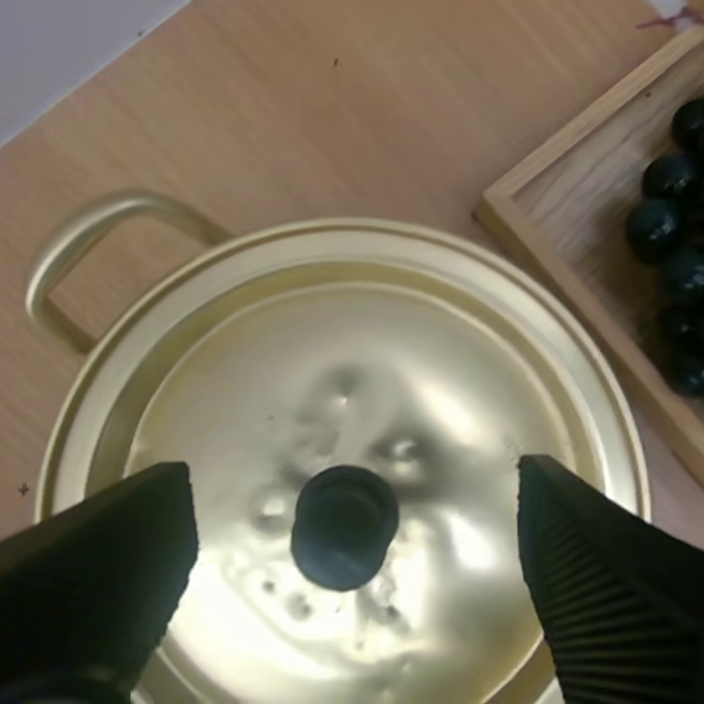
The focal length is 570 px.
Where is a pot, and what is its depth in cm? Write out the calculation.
Location: (486, 396)
Edge pixels: (47, 448), (640, 448)
Span in the image = 640 - 47 = 593 px
Actual span ≈ 16.8 cm
Distance = focal length * actual span / span in the image = 570 * 16.8 / 593 = 16.1 cm
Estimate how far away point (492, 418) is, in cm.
16.7
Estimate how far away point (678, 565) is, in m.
0.07
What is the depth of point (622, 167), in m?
0.24
